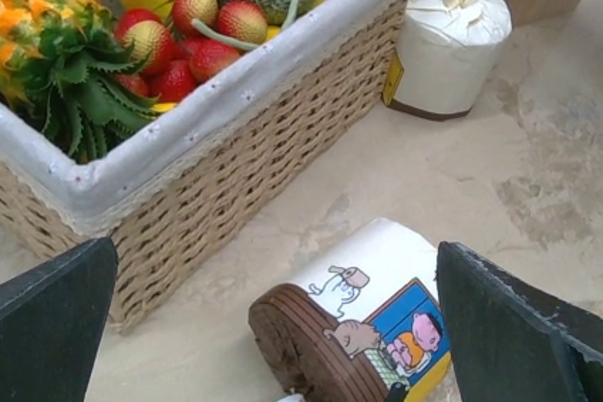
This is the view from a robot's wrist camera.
Would a small rightward shift of the gripper, as seen by the wrist camera, take it toward or away from the cream-wrapped roll at (455, 31)? Answer: toward
If the cream-wrapped roll at (455, 31) and the paper towel roll at (350, 337) were towed in a line straight toward the camera, would the paper towel roll at (350, 337) be in front? Answer: yes
Starting at the camera, which would the arm touch after the longer straight move, the paper towel roll at (350, 337) or the cream-wrapped roll at (455, 31)? Answer: the cream-wrapped roll
If the arm must approach the paper towel roll at (350, 337) from the side without crossing over the cream-wrapped roll at (455, 31) in the image, should it come from the left or right? Answer: left
